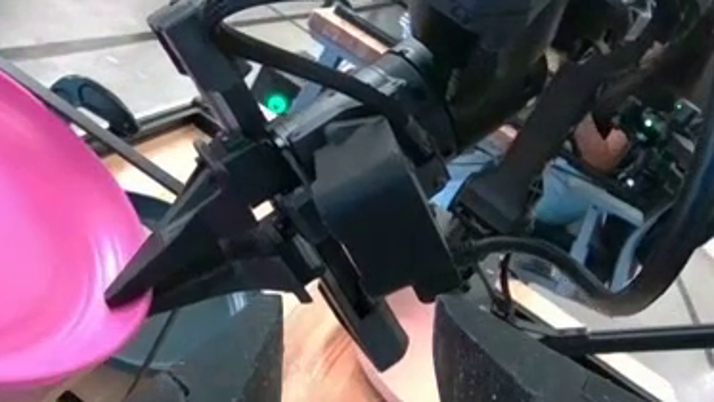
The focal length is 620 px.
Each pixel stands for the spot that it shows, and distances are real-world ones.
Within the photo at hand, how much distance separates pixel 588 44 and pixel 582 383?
25.1cm

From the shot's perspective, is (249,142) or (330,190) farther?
(249,142)

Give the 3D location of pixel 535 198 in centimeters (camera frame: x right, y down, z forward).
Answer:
(18.4, -0.3, 66.5)

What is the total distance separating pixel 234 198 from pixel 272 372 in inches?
6.19

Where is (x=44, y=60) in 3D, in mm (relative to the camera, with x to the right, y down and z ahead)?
(-1406, -635, 2698)

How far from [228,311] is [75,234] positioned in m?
0.262

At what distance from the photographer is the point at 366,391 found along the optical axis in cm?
53.9

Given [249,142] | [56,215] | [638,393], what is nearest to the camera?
[249,142]

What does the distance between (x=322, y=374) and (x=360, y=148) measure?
34.9 cm

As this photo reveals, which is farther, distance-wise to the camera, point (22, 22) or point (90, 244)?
point (22, 22)

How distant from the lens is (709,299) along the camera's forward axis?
13.077ft

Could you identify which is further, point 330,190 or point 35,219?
point 35,219

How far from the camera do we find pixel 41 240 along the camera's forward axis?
254 millimetres

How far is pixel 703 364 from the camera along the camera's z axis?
10.332 feet

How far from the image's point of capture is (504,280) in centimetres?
77.1

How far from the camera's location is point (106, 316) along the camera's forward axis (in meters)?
0.239

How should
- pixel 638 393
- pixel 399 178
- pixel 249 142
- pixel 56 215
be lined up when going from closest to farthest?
pixel 399 178 → pixel 249 142 → pixel 56 215 → pixel 638 393

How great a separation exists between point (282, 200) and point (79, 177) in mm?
99

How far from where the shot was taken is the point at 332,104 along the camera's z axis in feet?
0.838

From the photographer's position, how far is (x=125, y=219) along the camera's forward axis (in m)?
0.272

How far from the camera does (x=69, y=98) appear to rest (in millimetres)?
635

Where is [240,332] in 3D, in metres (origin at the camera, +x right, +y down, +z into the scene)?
(-0.017, 0.019, 0.087)

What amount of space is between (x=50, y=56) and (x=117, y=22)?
0.760 m
